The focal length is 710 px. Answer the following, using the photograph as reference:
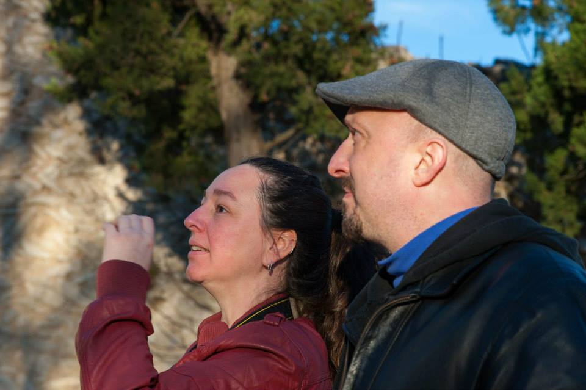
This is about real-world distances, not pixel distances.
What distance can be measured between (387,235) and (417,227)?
3.1 inches

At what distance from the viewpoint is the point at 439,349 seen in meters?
1.31

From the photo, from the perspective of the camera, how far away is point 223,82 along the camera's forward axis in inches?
264

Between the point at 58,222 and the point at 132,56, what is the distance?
8.69 feet

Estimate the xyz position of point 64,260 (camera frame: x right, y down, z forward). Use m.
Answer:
(-2.42, 0.70, 7.55)

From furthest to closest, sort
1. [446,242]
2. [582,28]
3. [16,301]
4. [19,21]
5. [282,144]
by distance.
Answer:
[19,21]
[282,144]
[16,301]
[582,28]
[446,242]

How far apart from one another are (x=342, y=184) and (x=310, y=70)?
4.44 m

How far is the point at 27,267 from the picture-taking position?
7.41 meters

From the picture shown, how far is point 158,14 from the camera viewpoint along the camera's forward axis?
20.6ft

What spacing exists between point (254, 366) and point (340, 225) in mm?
755

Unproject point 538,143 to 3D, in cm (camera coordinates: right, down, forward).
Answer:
(217, -45, 632)

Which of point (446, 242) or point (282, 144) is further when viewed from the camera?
point (282, 144)

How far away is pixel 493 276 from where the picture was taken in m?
1.35

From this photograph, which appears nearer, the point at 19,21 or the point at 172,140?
the point at 172,140

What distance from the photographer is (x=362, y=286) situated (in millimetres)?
2523

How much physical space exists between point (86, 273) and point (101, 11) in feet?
8.74

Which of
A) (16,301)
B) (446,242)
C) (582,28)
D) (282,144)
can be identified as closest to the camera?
(446,242)

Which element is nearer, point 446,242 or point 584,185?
point 446,242

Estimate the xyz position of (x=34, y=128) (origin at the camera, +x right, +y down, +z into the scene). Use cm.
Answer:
(-333, -86, 920)

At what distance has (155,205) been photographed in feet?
27.7

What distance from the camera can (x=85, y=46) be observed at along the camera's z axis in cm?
632

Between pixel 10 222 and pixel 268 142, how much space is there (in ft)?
10.0

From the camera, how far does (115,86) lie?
6.13 meters
